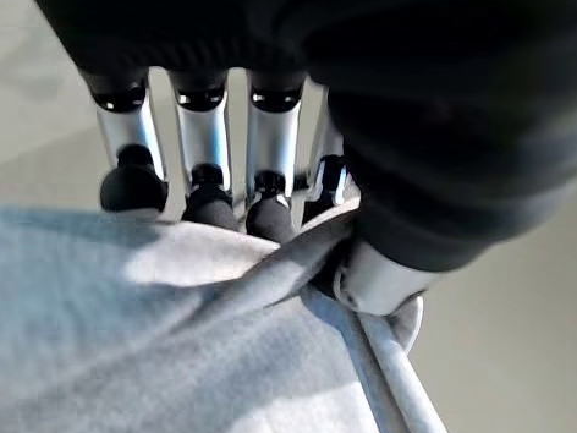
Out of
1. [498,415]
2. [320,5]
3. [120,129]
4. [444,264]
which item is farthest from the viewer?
[498,415]

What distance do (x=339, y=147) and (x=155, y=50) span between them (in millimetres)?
64

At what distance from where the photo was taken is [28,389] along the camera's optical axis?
8.4 centimetres

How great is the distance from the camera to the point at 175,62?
3.32 inches

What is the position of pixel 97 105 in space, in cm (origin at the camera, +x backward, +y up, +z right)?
(-11.6, 3.3, -5.7)

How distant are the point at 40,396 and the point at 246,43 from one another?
0.301ft

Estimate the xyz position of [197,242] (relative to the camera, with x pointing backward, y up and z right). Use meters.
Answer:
(-0.116, -0.008, -0.028)

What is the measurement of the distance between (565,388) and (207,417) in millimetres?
756

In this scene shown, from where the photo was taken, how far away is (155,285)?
104mm

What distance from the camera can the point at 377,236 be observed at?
8.9 centimetres

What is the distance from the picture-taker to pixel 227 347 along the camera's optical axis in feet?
0.338

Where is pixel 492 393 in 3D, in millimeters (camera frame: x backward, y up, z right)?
(-621, -289, 331)

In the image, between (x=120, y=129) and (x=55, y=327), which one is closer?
(x=55, y=327)

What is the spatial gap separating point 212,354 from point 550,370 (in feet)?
2.443

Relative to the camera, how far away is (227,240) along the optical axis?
0.119 metres

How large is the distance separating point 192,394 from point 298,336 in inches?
1.36

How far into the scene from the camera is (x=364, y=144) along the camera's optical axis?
0.234ft

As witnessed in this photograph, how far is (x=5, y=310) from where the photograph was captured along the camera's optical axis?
0.305ft

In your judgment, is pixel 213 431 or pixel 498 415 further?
pixel 498 415

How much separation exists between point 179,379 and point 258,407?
0.023 meters

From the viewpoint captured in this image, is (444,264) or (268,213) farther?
(268,213)

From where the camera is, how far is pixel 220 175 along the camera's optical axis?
0.477 feet

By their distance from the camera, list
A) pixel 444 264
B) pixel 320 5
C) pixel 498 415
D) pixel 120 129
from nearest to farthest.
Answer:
pixel 320 5
pixel 444 264
pixel 120 129
pixel 498 415
